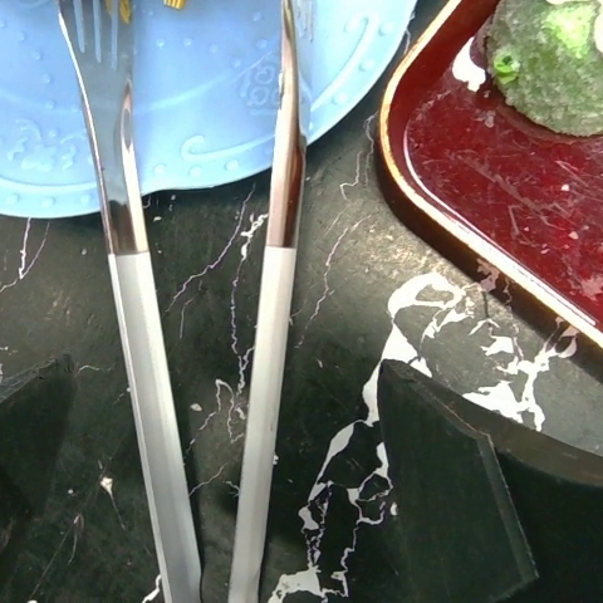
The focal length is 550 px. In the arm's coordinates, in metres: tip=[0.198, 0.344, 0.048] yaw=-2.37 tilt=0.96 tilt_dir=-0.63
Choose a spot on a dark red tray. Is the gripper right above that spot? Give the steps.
Dark red tray: pixel (583, 212)
Where the gripper would land: (248, 366)
Gap right in the image ≈ 0.103 m
Gap up in the image ≈ 0.045 m
Image right, in the arm's axes = (cos(yaw), sin(yaw)) = (cos(-2.37), sin(-2.37)) = (-0.717, -0.697)
Image up, in the arm's axes = (-sin(yaw), cos(yaw)) = (0.697, -0.717)
Move = gap right · image right + gap up · image up = 0.103 · (-0.717, -0.697) + 0.045 · (0.697, -0.717) = (-0.042, -0.104) m
New position = tip + move = (0.198, 0.344) + (-0.042, -0.104) = (0.156, 0.240) m
Distance to move = √((-0.042)² + (-0.104)²) = 0.112 m
Lined up (within 0.02 m)? 0.112 ≥ 0.02, so no
